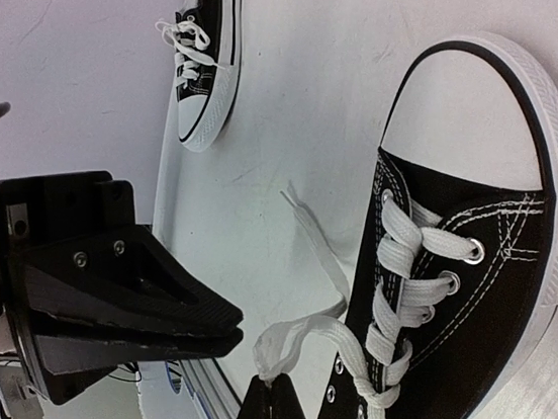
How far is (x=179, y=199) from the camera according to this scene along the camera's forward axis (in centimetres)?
50.7

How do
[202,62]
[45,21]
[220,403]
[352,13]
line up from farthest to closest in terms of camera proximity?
[45,21] → [202,62] → [352,13] → [220,403]

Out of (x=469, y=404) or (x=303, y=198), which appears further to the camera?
(x=303, y=198)

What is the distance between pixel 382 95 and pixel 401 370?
141 millimetres

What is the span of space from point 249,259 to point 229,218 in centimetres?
5.7

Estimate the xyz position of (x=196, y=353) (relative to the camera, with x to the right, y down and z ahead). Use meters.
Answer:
(-0.026, 0.046, 0.103)

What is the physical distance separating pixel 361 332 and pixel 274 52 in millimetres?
240

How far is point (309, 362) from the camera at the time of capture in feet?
0.748

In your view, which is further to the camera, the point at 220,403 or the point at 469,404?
the point at 469,404

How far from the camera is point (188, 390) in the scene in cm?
41.4

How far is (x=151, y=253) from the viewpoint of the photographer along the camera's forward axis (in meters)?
0.143

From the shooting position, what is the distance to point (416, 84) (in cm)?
11.7

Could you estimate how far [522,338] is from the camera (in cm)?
9.3

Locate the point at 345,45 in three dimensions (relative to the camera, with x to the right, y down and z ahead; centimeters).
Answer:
(4.3, -10.7, 20.7)

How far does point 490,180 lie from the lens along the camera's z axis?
3.77 inches

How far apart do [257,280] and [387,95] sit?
0.186 m

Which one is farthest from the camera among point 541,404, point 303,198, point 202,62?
point 202,62

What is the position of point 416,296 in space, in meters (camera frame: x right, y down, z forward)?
(0.048, 0.030, 0.112)

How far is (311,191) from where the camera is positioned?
23.4 centimetres

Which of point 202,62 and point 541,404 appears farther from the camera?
point 202,62

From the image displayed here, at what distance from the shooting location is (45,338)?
105 mm

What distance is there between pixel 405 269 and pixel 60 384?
0.148m

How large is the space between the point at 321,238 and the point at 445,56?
0.467 feet
